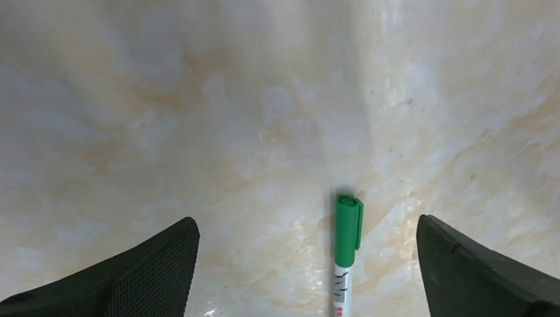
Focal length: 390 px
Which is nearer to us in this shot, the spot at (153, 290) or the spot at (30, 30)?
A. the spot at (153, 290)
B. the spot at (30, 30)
A
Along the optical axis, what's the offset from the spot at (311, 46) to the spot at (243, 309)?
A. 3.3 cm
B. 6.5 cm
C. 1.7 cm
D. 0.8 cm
B
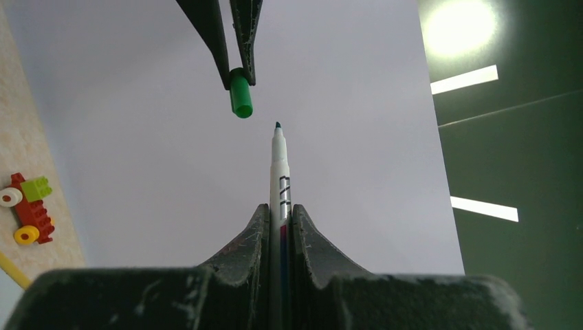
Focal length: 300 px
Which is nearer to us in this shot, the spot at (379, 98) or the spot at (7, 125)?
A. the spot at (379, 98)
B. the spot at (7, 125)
B
